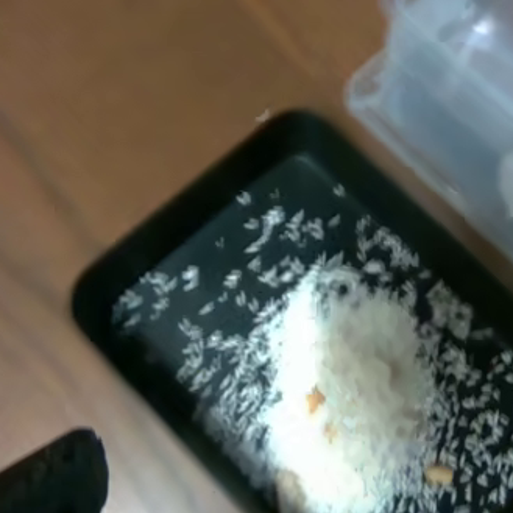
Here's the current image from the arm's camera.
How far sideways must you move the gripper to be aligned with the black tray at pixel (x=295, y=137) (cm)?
1.5 centimetres left
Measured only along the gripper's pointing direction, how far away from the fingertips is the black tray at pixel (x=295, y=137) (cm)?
27.3 centimetres
